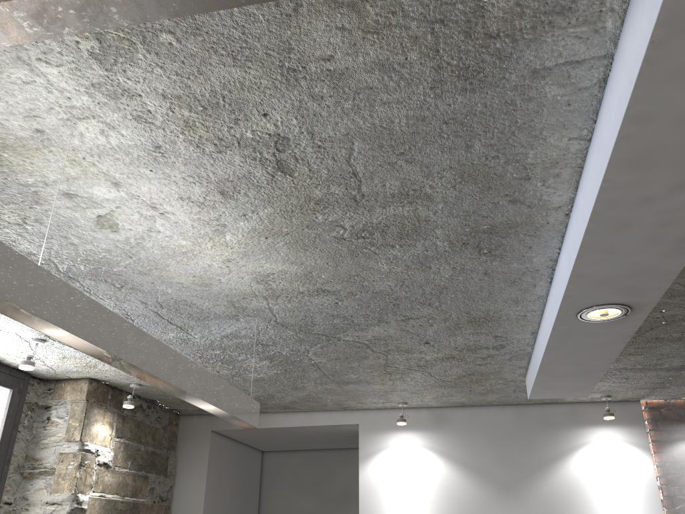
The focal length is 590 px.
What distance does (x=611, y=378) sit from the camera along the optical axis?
390 centimetres

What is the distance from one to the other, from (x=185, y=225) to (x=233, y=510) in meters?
4.20

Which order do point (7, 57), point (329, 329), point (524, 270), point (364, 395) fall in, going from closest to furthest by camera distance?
1. point (7, 57)
2. point (524, 270)
3. point (329, 329)
4. point (364, 395)

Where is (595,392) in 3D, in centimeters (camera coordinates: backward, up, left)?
(-428, -98, -182)

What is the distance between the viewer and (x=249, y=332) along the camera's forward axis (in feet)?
10.2

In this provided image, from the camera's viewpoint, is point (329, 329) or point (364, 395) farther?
point (364, 395)

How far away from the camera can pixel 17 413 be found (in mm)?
3794

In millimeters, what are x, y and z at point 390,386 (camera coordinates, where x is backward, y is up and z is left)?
(-4173, -911, -341)

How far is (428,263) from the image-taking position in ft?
7.58

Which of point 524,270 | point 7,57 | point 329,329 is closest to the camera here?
point 7,57

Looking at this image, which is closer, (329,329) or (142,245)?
(142,245)

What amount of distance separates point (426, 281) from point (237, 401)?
93cm

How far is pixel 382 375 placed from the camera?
3.90m

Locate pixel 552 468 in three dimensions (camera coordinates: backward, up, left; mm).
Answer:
(-4442, -1580, -1570)

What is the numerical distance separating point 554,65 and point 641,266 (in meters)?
0.95

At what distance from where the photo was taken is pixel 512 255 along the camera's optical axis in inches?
88.1

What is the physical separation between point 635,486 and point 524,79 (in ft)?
12.9

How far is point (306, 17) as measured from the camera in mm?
1227

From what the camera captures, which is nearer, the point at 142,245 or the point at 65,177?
the point at 65,177

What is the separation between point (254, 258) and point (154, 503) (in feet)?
10.6

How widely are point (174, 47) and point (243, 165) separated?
18.2 inches

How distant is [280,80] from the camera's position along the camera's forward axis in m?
1.40

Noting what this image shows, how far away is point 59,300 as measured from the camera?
1429 millimetres
